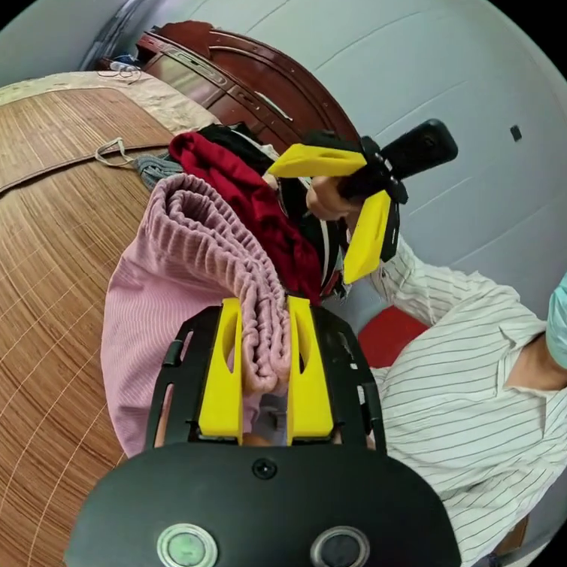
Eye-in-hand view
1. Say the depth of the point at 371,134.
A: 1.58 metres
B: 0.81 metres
A
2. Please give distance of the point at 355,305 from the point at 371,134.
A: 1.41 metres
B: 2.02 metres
B
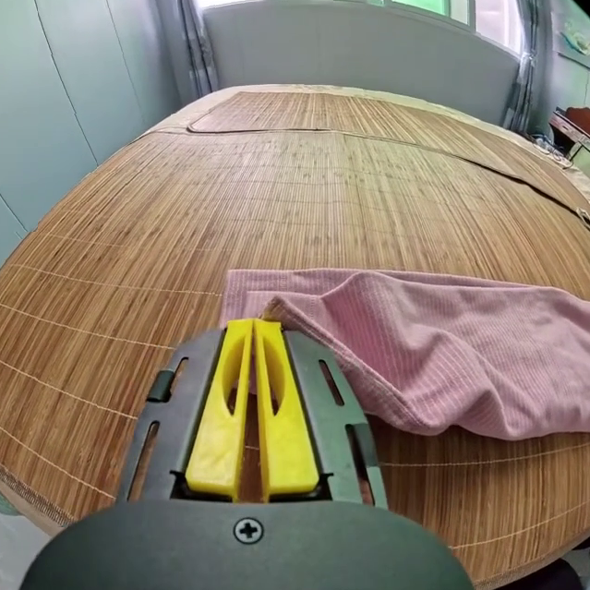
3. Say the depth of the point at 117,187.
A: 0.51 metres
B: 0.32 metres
A
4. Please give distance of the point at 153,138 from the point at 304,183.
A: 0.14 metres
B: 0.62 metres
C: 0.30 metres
B
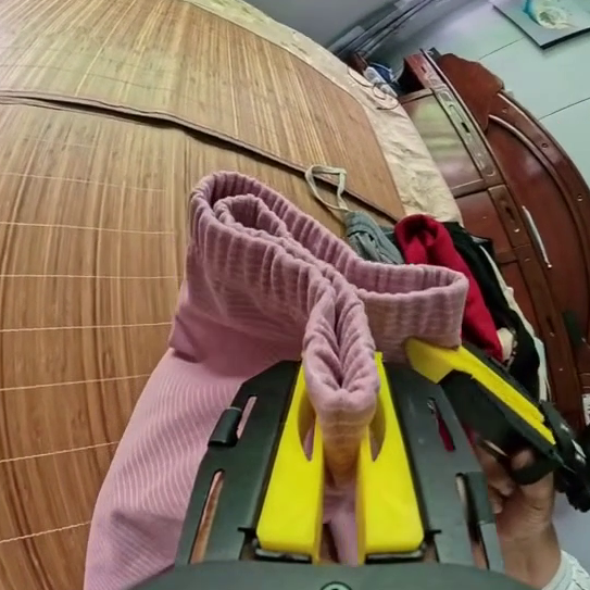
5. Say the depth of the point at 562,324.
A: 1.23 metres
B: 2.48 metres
A
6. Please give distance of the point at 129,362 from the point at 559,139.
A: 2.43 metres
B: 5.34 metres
A
